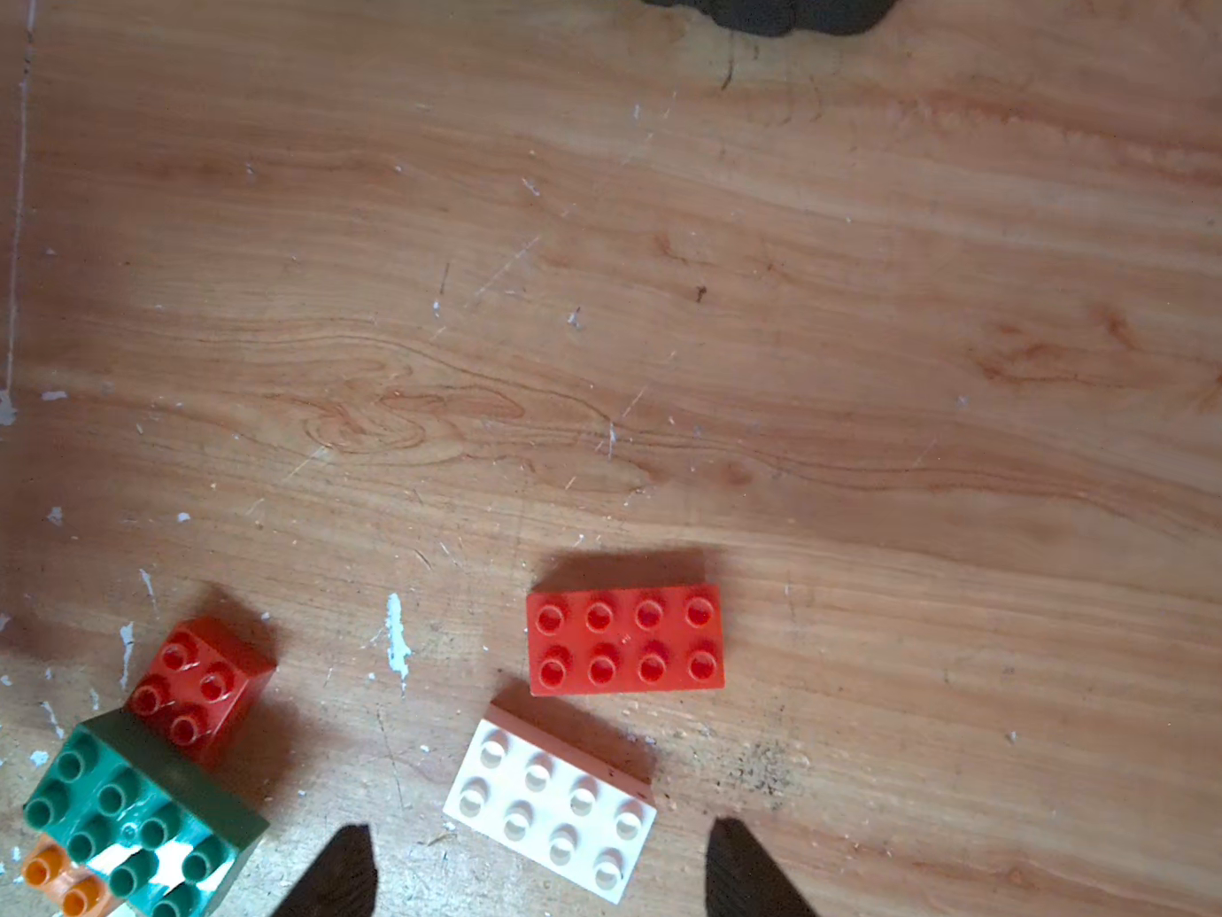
In the real scene, the red brick located at (624, 640) and the white brick located at (576, 810) are separated by 2.1 inches, point to point.
At its longest, the red brick located at (624, 640) measures roughly 2.5 inches.
Along the camera's viewing axis, the red brick located at (624, 640) is 7.7 inches out.
